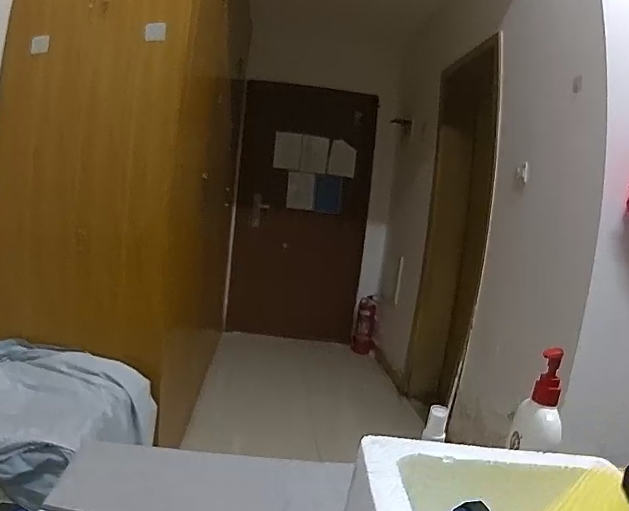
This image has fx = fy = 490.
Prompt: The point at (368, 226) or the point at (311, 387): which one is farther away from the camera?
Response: point at (368, 226)

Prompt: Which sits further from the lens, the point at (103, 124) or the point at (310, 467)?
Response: point at (103, 124)

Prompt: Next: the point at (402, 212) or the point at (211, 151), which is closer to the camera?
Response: point at (211, 151)

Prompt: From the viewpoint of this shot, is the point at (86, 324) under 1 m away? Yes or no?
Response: No.

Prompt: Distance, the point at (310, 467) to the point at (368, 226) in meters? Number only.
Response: 3.50

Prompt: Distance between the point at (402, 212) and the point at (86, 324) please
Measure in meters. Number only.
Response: 2.62

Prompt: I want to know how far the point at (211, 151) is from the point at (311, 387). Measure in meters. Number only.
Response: 1.54

